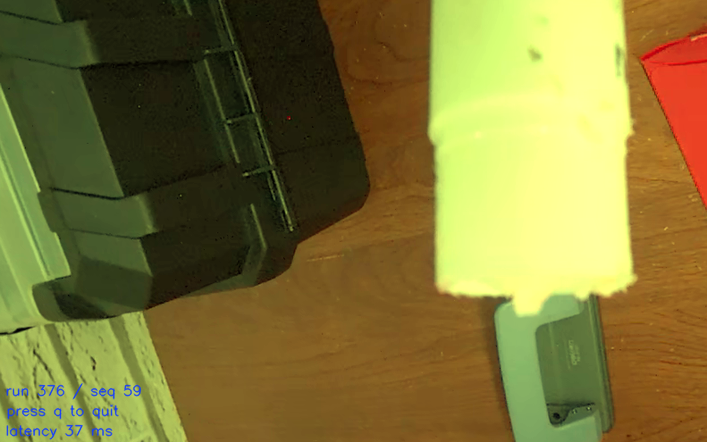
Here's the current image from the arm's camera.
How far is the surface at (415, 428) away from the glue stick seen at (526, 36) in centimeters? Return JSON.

{"value_cm": 42.9}

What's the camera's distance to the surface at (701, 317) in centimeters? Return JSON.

{"value_cm": 30.2}

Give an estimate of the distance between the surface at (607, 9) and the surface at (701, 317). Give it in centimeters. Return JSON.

{"value_cm": 30.0}

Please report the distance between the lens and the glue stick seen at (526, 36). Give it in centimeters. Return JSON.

{"value_cm": 6.1}

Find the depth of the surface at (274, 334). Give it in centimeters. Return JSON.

{"value_cm": 52.3}

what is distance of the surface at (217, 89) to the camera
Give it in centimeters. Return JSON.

{"value_cm": 32.7}

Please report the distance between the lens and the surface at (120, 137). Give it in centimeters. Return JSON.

{"value_cm": 29.5}

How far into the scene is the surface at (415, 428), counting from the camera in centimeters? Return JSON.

{"value_cm": 45.7}

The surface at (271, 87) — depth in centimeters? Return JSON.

{"value_cm": 35.6}

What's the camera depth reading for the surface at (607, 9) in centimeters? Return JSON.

{"value_cm": 6.3}

